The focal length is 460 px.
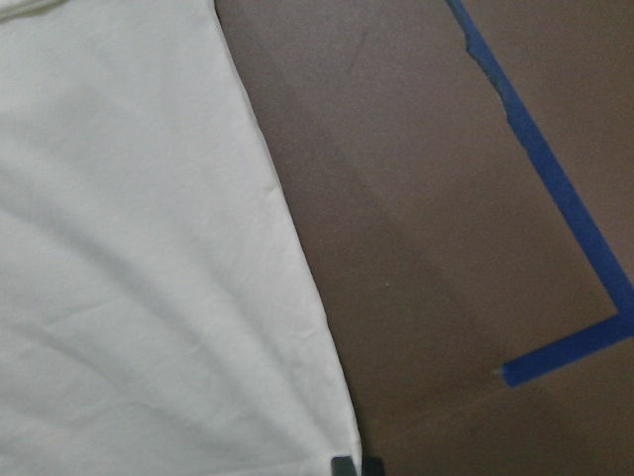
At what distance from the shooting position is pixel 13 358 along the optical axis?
23.5cm

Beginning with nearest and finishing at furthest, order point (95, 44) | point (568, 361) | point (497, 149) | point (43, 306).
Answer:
point (568, 361) → point (497, 149) → point (43, 306) → point (95, 44)

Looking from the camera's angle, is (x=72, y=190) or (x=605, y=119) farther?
(x=72, y=190)

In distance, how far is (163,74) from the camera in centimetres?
25.0

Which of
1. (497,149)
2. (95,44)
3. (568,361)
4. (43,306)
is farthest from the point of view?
(95,44)

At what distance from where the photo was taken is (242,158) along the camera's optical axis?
0.233m

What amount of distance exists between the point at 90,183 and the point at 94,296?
0.199 ft

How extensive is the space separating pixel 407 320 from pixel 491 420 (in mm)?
53

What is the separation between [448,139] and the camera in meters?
0.217

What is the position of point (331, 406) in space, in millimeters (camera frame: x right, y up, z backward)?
(5, -70, -190)

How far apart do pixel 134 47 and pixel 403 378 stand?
226 mm

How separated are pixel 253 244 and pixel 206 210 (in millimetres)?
31

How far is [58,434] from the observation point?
0.735 feet

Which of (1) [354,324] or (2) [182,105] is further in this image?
(2) [182,105]

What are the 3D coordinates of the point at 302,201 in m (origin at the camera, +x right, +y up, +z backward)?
(-0.008, 0.017, -0.225)

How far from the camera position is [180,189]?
236mm

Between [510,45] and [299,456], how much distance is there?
0.212 metres

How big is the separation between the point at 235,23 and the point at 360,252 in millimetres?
144

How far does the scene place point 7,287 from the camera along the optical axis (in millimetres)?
243

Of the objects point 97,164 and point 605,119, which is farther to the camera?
point 97,164

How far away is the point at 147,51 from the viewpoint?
25.4 centimetres

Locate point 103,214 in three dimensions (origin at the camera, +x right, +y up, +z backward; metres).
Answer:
(-0.113, 0.012, -0.242)

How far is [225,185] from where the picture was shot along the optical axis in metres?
0.232
